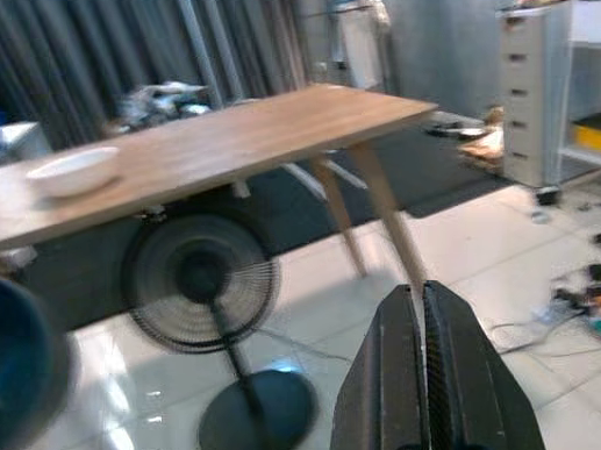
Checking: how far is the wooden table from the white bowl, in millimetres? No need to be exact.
approx 241 millimeters
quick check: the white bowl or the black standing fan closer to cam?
The white bowl.
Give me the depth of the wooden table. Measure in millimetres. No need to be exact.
Maybe 888 millimeters.
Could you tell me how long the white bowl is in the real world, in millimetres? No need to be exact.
Roughly 150 millimeters at its longest.
